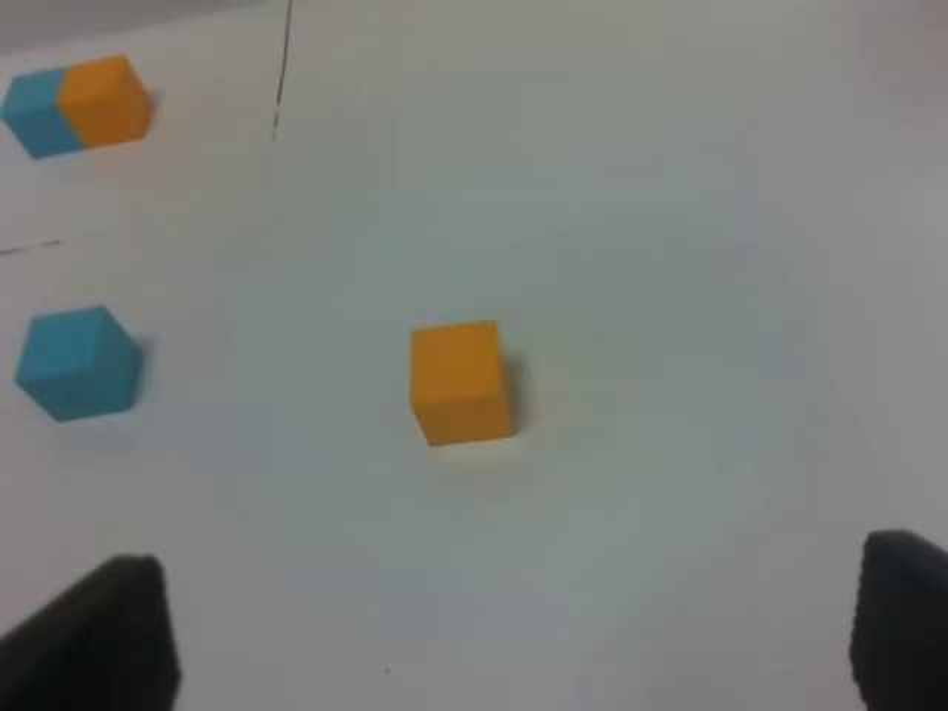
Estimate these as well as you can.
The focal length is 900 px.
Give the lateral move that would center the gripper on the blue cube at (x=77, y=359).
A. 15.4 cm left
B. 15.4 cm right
A. 15.4 cm left

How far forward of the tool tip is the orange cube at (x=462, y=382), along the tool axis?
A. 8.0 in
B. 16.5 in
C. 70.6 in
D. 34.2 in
A. 8.0 in

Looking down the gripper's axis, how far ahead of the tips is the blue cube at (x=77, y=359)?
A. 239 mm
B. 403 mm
A. 239 mm

